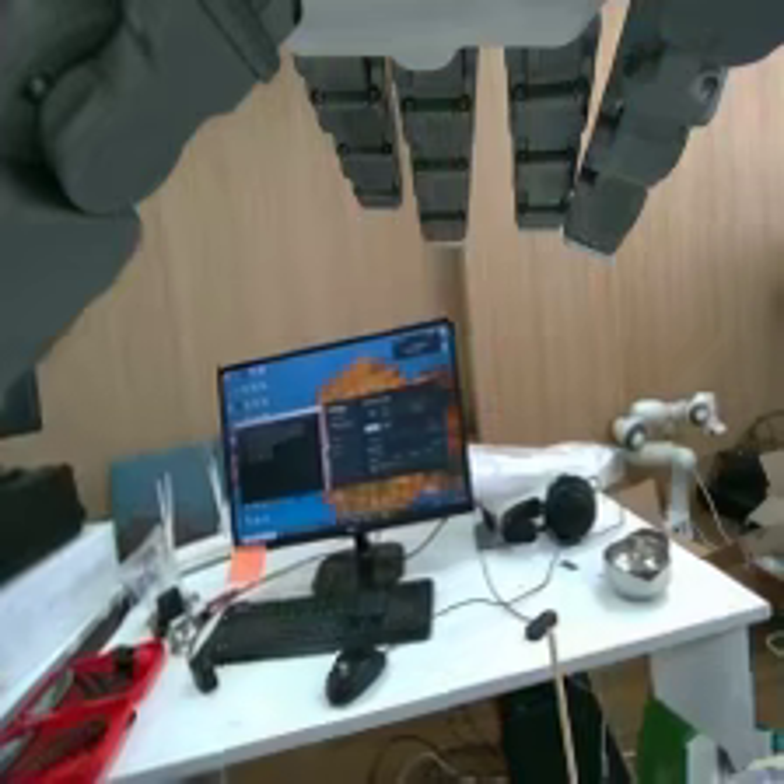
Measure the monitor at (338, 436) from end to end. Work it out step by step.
Actual span ≈ 53.9 cm
Endpoints: (225, 453), (460, 418)
Apparent span = √((460 − 225)² + (453 − 418)²) = 238 px
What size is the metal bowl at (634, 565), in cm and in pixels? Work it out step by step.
Actual span ≈ 10.1 cm
Endpoints: (607, 565), (670, 565)
Apparent span = 670 − 607 = 63 px
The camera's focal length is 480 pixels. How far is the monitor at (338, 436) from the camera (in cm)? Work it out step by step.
Depth = focal length × actual span ÷ apparent span = 480 × 53.9 ÷ 238 = 108.7 cm
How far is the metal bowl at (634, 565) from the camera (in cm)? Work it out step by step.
Depth = focal length × actual span ÷ apparent span = 480 × 10.1 ÷ 63 = 77.0 cm
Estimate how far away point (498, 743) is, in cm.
164.4
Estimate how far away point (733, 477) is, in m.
2.832
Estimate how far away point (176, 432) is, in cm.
274.6
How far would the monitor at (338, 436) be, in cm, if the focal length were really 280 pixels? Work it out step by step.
Depth = focal length × actual span ÷ apparent span = 280 × 53.9 ÷ 238 = 63.4 cm
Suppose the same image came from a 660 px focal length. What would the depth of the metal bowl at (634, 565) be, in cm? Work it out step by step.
Depth = focal length × actual span ÷ apparent span = 660 × 10.1 ÷ 63 = 105.8 cm
